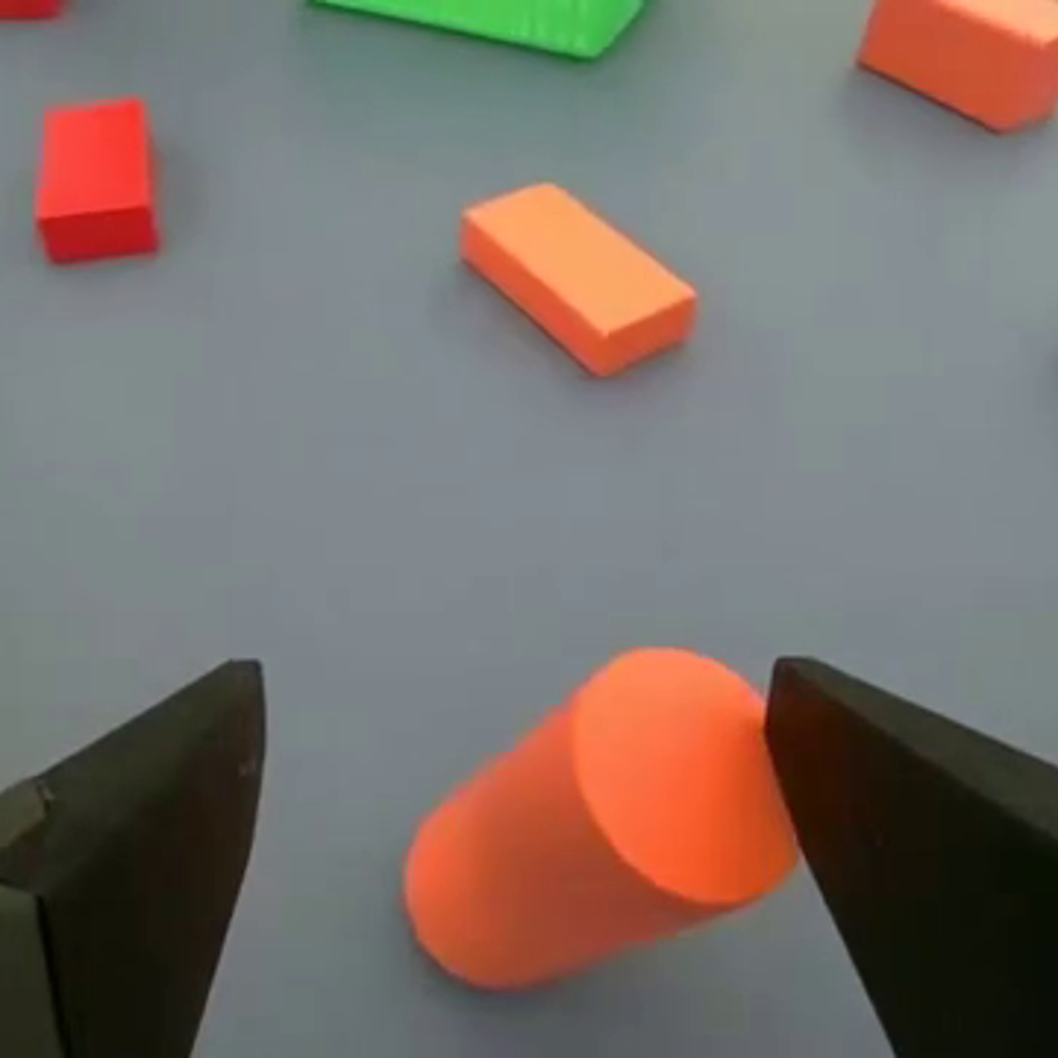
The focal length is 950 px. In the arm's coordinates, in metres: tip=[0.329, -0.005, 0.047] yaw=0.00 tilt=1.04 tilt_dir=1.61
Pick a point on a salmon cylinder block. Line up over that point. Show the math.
Salmon cylinder block: at (612, 809)
Going straight down, the gripper lands at: (517, 727)
Offset right in the picture ≈ 0.009 m
Offset up in the picture ≈ -0.014 m
Picture right, in the arm's axes = (cos(yaw), sin(yaw)) = (cos(0.00), sin(0.00)) = (1.000, 0.000)
Picture up, in the arm's axes = (-sin(yaw), cos(yaw)) = (0.000, 1.000)
Move = offset right × picture right + offset up × picture up = 0.009 × (1.000, 0.000) + (-0.014) × (0.000, 1.000) = (0.009, -0.014) m
Target = tip + move = (0.329, -0.005) + (0.009, -0.014) = (0.338, -0.019) m
Distance to move = √(0.009² + (-0.014)²) = 0.017 m
Lined up already (within 0.02 m)? 0.017 < 0.02, so yes
